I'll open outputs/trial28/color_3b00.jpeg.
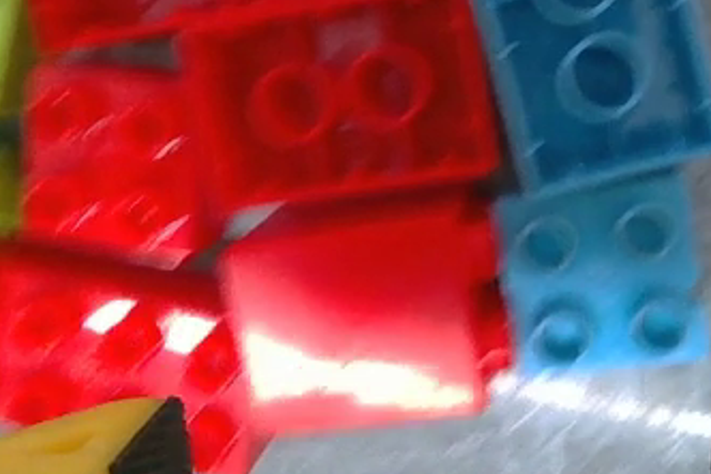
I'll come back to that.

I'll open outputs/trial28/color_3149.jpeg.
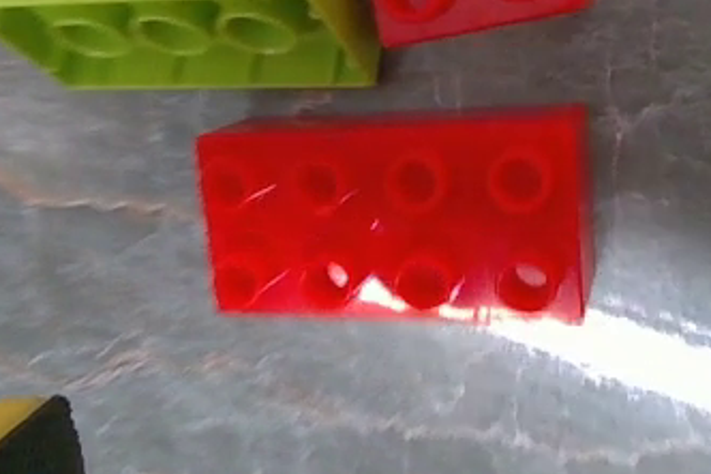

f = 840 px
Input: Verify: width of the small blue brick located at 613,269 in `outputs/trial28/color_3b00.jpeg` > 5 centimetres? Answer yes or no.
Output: no
